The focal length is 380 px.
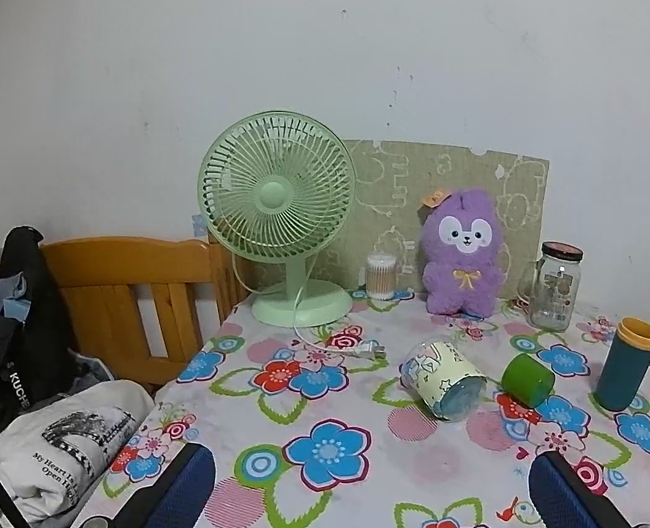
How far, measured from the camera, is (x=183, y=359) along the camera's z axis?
2.688 feet

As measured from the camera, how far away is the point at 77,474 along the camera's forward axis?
373 mm

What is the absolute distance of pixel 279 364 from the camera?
0.485 m

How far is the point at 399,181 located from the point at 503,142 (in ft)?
0.679

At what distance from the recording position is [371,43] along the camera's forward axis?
23.61 inches

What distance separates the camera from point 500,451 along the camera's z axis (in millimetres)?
307

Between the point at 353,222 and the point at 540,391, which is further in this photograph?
the point at 353,222

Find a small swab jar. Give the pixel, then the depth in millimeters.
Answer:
(380, 277), 676 millimeters

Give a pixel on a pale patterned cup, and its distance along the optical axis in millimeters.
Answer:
(442,380), 349 millimeters

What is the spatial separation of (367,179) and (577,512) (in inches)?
25.66

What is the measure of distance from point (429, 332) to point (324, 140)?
323 millimetres

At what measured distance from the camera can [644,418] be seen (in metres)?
0.314

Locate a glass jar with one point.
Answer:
(557, 285)

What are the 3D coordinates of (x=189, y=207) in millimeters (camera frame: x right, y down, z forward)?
(-276, -123, 740)

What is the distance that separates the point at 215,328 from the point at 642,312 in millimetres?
967

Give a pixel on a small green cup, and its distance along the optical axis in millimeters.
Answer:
(527, 380), 362 millimeters

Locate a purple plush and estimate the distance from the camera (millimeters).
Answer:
[462, 260], 587 millimeters

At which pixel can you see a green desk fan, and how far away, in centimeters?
[277, 212], 49.4 centimeters

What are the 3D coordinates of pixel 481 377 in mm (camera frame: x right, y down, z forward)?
(158, 112, 346)

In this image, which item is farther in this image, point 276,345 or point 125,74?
point 125,74

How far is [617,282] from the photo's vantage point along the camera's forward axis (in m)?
0.628

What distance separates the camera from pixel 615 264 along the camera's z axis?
0.620 m
